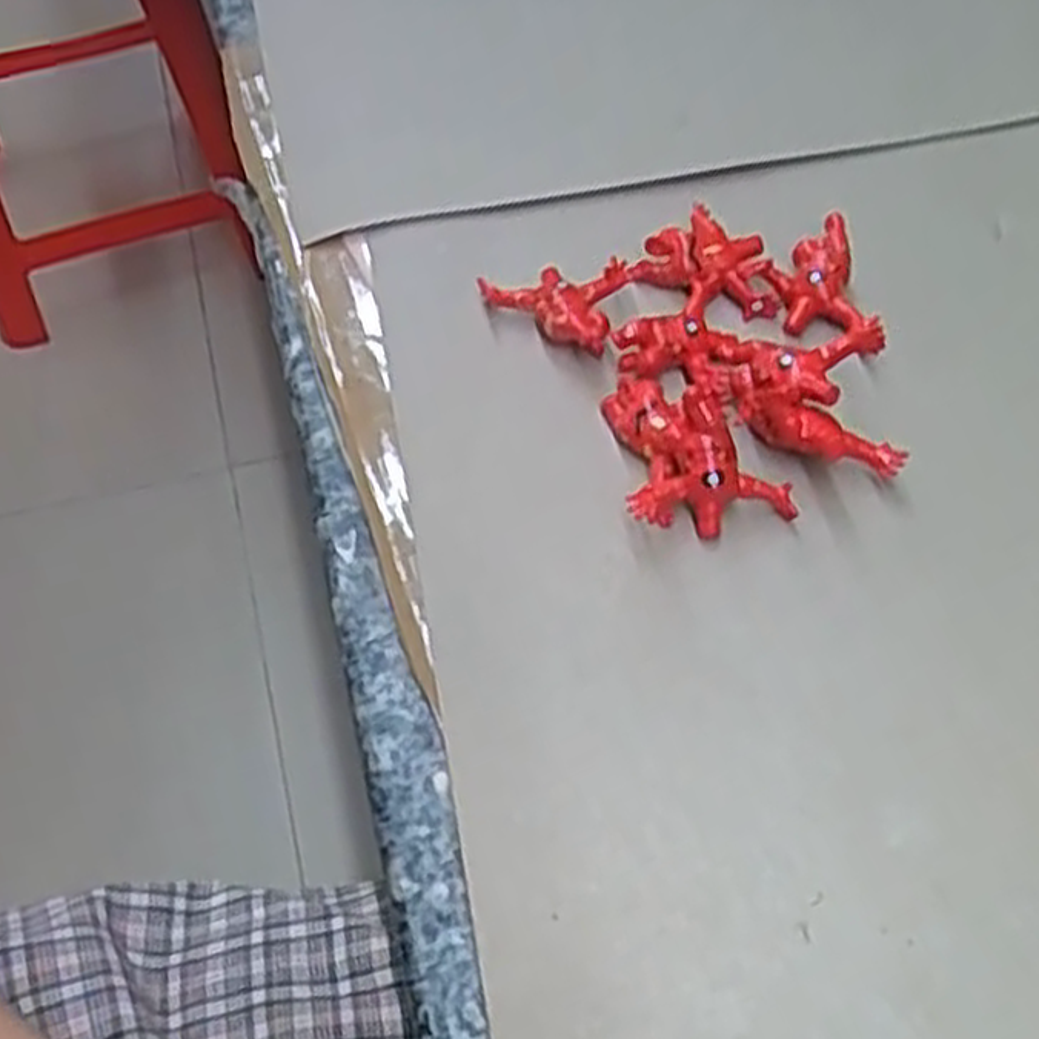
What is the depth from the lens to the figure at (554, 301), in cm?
38.6
